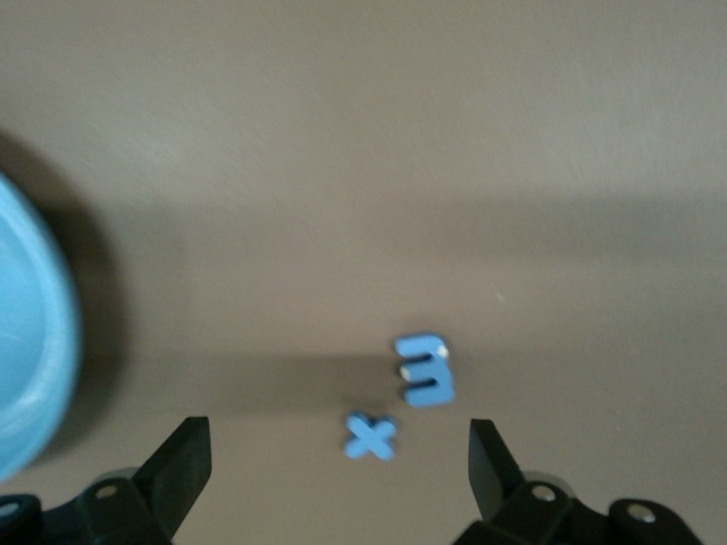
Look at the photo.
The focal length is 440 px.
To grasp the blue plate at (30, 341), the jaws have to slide left.
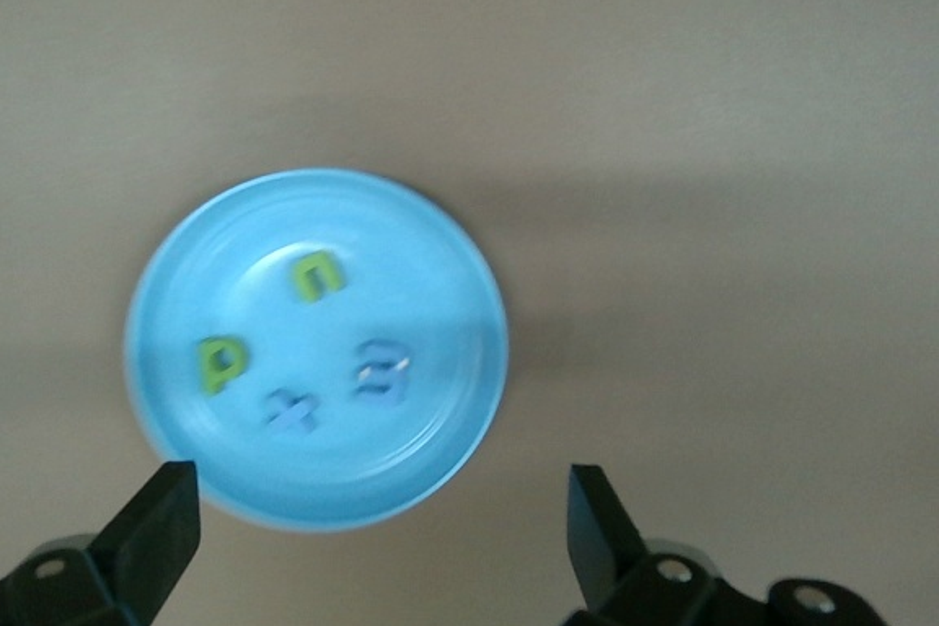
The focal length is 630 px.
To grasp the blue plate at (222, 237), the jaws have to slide left.
